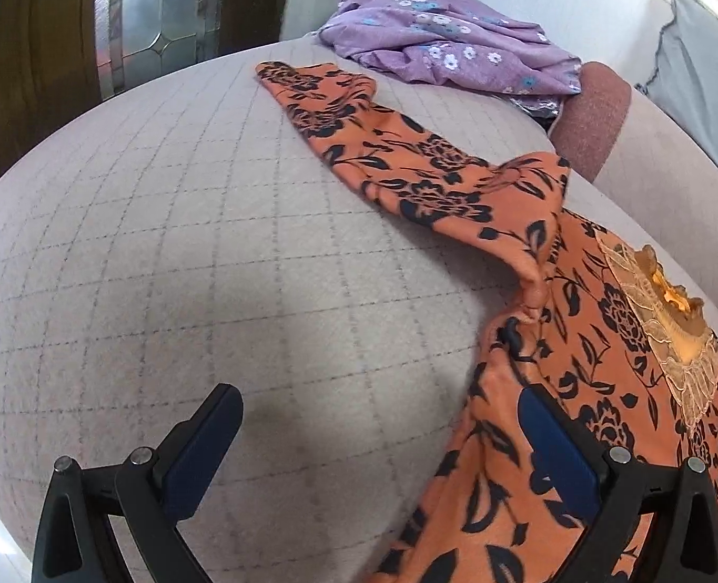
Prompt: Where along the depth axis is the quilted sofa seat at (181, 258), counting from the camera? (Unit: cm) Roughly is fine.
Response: I'd estimate 16 centimetres.

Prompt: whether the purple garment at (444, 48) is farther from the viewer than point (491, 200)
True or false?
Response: true

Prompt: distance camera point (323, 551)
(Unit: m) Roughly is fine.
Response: About 0.09 metres.

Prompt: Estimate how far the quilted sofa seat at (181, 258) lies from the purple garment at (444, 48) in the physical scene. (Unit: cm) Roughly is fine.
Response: About 47 centimetres, straight-line.

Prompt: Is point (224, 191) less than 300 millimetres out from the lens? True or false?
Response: true

